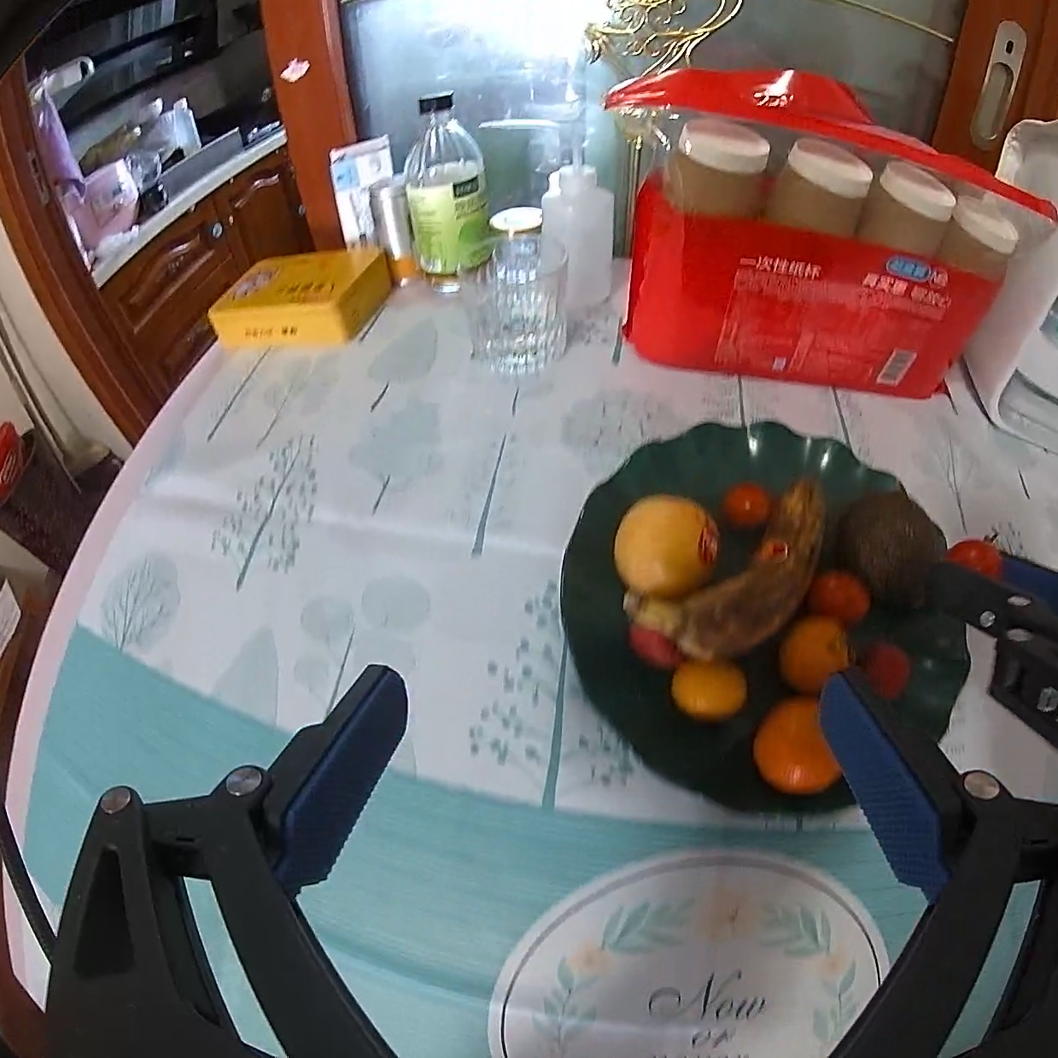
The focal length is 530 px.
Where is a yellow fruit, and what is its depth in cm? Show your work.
Position in the image: (669, 535)
Edges: (615, 538), (716, 555)
Size in the image = sqrt((716 - 615)^2 + (555 - 538)^2) = 102 px
Physical size ≈ 5.2 cm
Distance = focal length * physical size / size in the image = 530 * 5.2 / 102 = 27.0 cm
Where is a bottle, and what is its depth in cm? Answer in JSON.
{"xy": [447, 181], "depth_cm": 36.8}
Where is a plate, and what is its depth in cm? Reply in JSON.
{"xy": [703, 462], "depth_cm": 32.6}
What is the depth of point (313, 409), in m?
0.372
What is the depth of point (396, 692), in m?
0.107
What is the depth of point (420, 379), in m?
0.390
